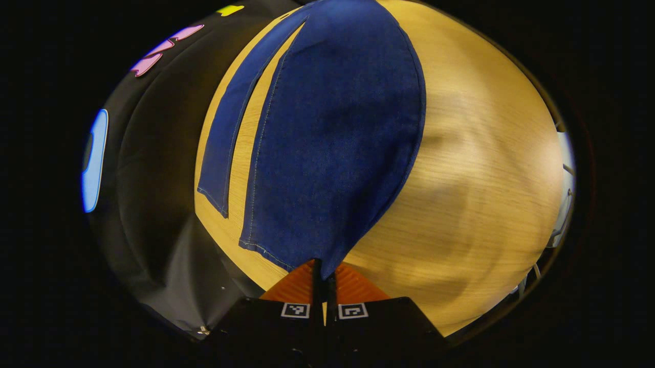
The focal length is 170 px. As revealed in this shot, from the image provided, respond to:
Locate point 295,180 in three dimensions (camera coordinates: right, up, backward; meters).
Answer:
(-0.031, 0.007, -0.157)

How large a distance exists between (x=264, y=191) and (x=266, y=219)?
0.04m

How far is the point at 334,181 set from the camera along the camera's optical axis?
0.13 m

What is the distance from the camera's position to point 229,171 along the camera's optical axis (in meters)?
0.26

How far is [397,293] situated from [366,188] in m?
0.11

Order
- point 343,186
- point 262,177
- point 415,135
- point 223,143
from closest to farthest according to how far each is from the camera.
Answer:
point 415,135 → point 343,186 → point 262,177 → point 223,143

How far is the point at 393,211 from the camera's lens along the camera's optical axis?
107 mm

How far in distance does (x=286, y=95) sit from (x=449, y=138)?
178 millimetres

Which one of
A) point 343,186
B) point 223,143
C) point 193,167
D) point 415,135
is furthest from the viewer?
point 193,167

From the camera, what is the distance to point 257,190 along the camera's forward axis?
0.643 feet

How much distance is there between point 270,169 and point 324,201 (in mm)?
84

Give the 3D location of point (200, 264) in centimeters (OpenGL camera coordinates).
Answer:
(-40.1, -28.1, -34.6)

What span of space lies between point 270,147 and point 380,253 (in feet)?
0.56

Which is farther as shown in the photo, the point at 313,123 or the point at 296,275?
the point at 313,123

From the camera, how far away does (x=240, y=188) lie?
240mm

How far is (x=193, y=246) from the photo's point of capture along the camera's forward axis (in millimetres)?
367

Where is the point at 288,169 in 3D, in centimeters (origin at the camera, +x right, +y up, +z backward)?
(-3.9, 2.0, -16.3)

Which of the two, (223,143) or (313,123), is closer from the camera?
(313,123)

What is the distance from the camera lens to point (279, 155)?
17.1cm

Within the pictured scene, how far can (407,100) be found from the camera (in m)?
0.10

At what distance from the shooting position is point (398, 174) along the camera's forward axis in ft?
0.34

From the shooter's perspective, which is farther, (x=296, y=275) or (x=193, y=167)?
(x=193, y=167)

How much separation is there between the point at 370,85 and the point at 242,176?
226 mm
